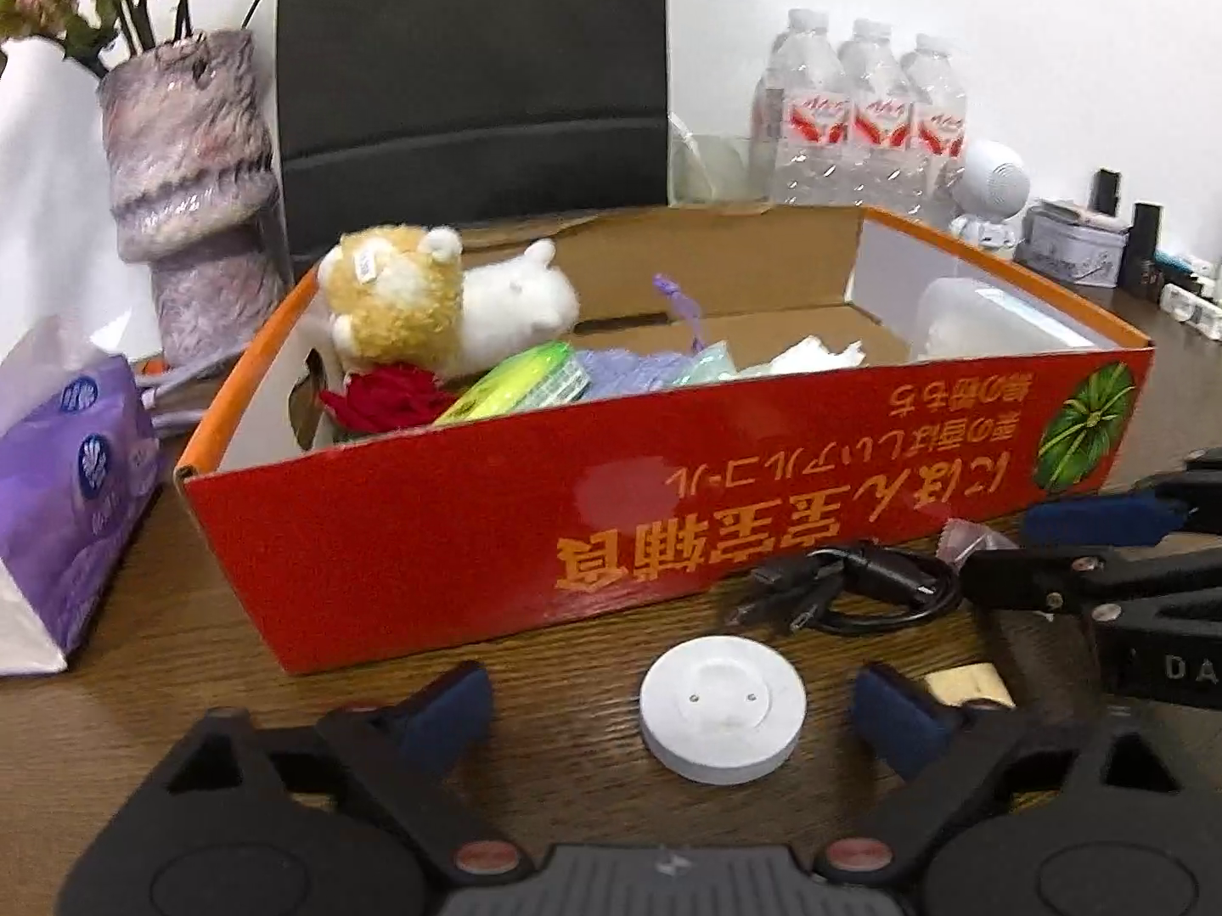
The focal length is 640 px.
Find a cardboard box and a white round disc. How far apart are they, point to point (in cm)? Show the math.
Cardboard box: at (431, 537), depth ≈ 14.3 cm
White round disc: at (723, 702), depth ≈ 14.8 cm
Gap across the image ≈ 8.0 cm
Depth gap = 14.8 − 14.3 = 0.5 cm
Total distance = √(gap across the image² + depth gap²) = √(8.0² + 0.5²) = 8.0 cm
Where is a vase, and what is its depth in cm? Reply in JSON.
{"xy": [210, 257], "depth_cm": 31.8}
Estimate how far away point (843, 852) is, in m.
0.061
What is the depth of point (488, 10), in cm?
28.3
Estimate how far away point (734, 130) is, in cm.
46.9
